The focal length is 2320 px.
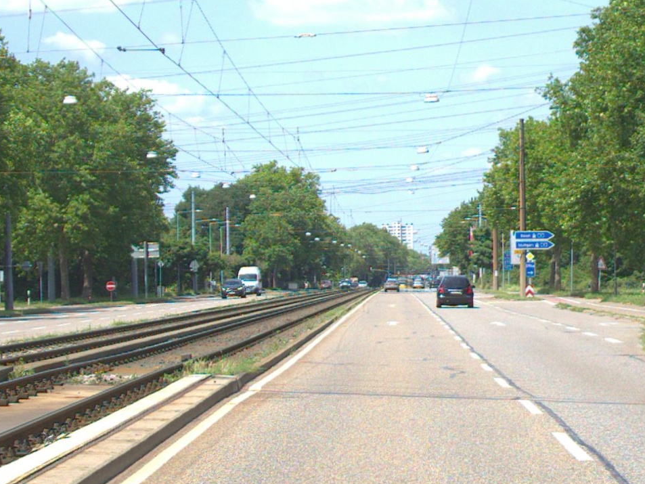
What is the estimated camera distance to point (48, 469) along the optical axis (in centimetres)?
1542

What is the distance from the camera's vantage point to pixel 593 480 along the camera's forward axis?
1605 centimetres

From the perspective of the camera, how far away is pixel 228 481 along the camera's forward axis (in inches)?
621

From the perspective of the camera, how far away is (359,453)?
721 inches

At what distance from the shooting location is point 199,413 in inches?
851

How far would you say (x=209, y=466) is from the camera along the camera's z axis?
17.0 metres

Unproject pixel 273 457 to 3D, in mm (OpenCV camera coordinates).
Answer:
(-376, 1643, 17795)

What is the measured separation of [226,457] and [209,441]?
1.55 metres

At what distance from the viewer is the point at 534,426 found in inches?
840

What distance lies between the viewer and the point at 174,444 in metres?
19.2

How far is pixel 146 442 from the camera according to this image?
17576 mm

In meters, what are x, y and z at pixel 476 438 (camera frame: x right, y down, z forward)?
(1.32, 1.68, 19.88)

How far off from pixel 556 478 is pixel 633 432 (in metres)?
4.54

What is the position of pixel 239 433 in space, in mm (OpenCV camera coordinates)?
(-721, 1649, 20142)
